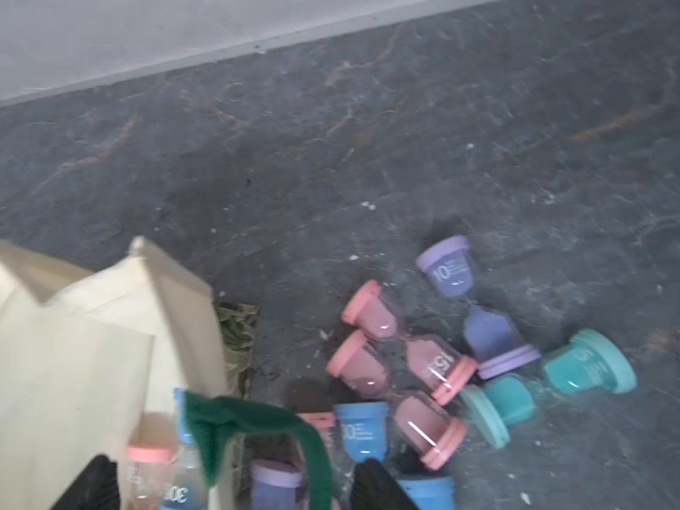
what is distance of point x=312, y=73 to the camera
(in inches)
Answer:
19.4in
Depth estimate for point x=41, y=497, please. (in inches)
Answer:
9.4in
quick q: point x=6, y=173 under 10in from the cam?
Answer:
No
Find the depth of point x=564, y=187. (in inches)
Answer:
16.7in
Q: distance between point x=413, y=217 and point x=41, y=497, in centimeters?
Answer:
37.5cm
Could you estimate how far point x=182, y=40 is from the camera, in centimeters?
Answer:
50.5cm
